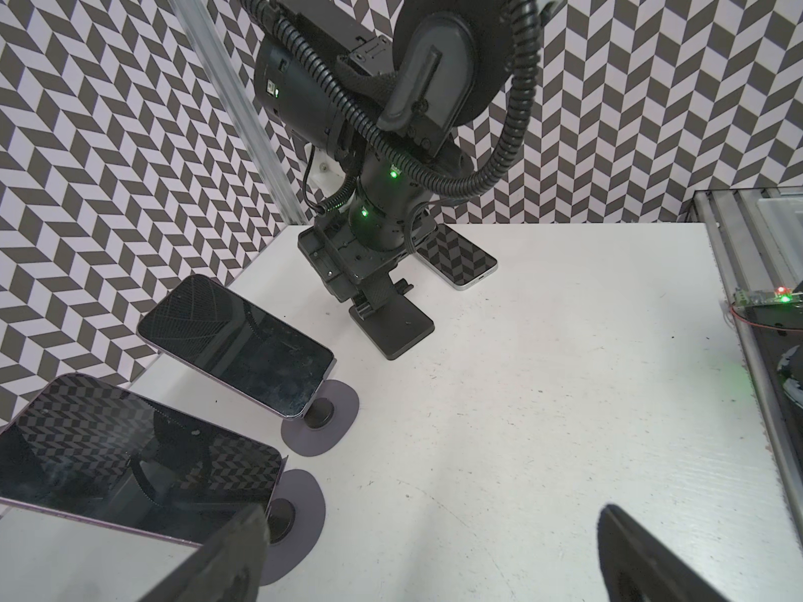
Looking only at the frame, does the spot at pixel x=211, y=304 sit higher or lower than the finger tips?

higher

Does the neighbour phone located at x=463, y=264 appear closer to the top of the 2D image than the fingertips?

yes

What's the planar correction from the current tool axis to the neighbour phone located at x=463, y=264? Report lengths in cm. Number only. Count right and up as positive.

6.0, -4.7

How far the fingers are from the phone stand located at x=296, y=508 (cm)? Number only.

25.6

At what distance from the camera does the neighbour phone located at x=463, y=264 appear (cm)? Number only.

46.1

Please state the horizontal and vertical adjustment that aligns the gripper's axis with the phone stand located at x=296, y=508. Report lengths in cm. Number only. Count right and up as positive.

-11.3, -18.2

